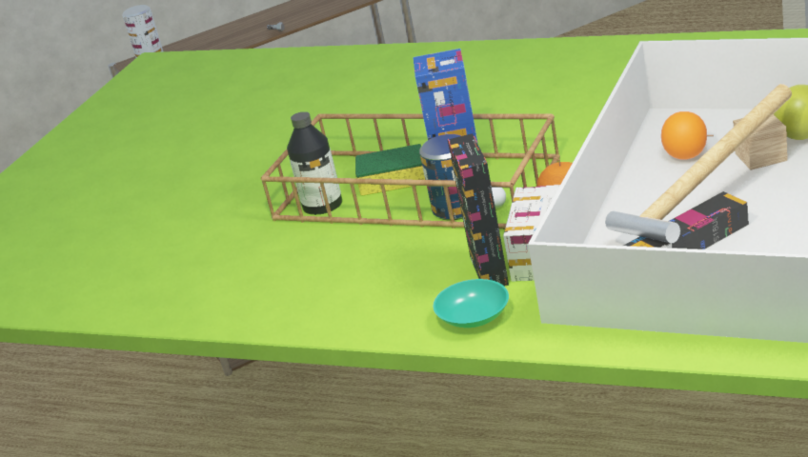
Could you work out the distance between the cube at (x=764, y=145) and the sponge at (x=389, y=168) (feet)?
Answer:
2 feet
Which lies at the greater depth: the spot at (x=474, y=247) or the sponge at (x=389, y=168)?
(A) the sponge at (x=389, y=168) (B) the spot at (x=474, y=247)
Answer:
A
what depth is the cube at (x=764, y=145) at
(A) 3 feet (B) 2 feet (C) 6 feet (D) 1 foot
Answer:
C
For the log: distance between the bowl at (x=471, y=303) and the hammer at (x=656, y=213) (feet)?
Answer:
1 foot
